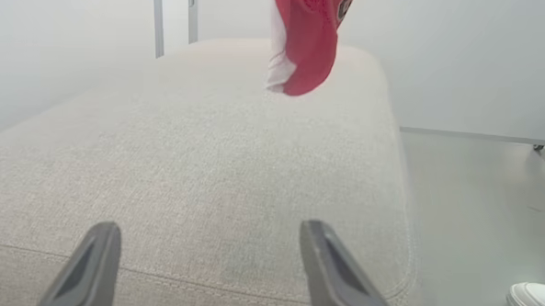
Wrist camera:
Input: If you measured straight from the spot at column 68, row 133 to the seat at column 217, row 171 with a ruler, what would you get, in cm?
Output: About 20.0 centimeters, straight-line.
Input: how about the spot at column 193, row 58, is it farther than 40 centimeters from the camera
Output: Yes
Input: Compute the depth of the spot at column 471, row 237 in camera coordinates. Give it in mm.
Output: Estimated at 996 millimeters.
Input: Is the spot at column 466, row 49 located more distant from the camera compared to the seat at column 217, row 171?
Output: Yes
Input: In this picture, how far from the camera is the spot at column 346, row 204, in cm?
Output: Roughly 40.0 centimeters.
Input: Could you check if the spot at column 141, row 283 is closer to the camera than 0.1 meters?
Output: No
